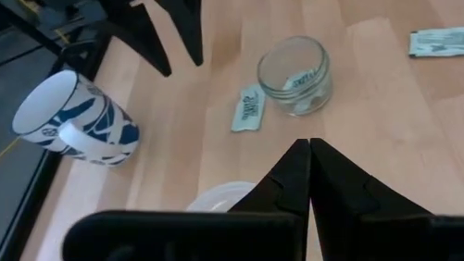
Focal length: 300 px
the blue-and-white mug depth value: 12 in.
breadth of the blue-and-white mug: 3 in.
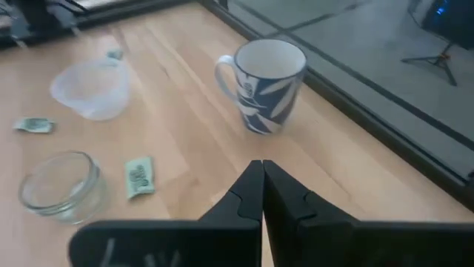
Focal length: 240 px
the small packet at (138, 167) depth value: 12 in.
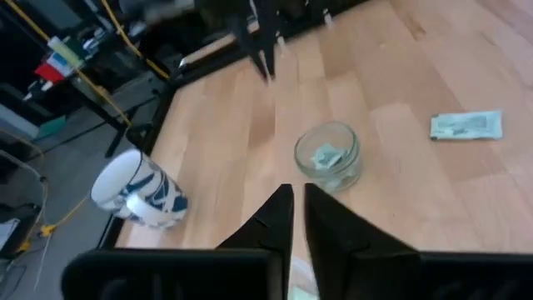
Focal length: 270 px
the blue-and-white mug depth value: 13 in.
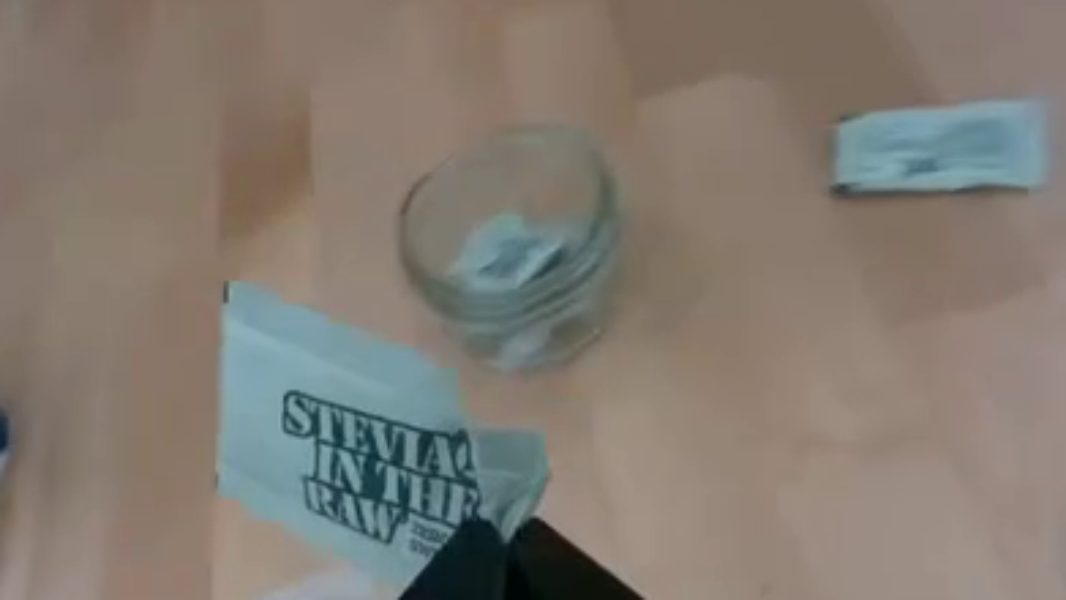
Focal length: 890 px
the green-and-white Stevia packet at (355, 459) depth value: 4 in.
